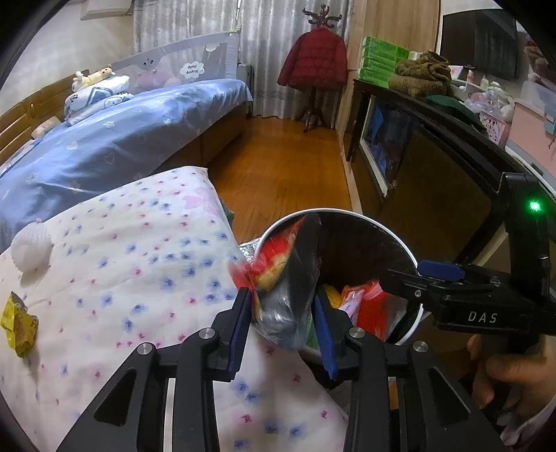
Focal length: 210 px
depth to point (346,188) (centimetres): 121.4
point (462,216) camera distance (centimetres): 24.9
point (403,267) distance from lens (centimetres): 25.2
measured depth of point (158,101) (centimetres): 62.4
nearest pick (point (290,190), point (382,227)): point (382,227)
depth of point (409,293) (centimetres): 13.2
